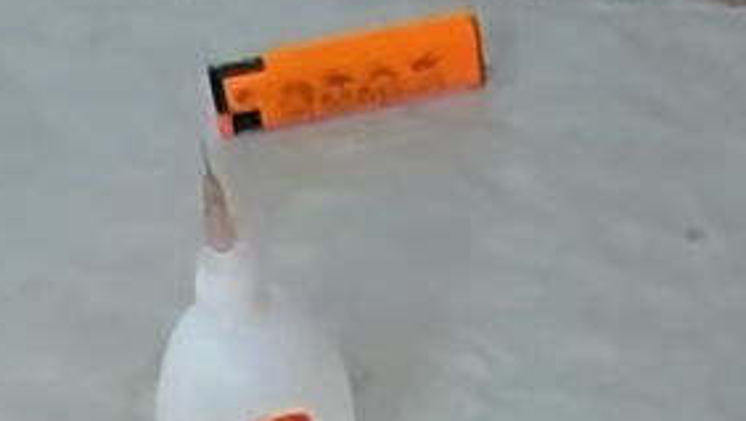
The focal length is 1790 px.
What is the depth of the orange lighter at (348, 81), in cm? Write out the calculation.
Endpoints: (212, 102), (484, 45)
Actual span ≈ 8.2 cm
Span in pixels = √((484 - 212)² + (102 - 45)²) = 278 px
Depth = focal length × actual span / span in pixels = 1790 × 8.2 / 278 = 52.8 cm
